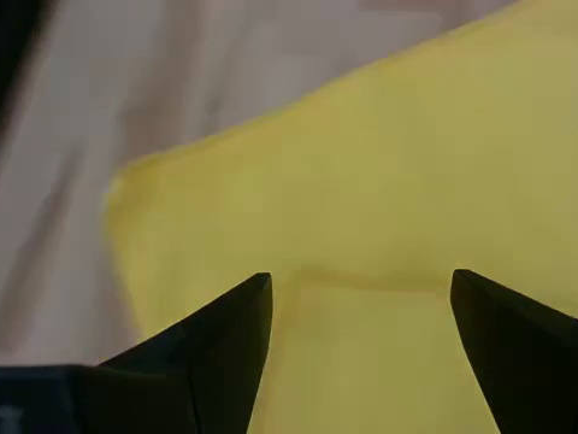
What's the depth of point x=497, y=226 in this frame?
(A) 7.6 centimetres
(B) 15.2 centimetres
(B) 15.2 centimetres
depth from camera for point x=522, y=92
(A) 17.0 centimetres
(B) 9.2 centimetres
(A) 17.0 centimetres
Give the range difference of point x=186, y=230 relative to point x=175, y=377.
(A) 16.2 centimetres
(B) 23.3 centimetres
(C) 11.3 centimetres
(C) 11.3 centimetres
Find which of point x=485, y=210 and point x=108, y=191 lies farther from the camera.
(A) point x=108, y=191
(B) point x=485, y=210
(A) point x=108, y=191
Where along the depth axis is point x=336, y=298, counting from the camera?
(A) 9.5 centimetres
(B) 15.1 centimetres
(B) 15.1 centimetres
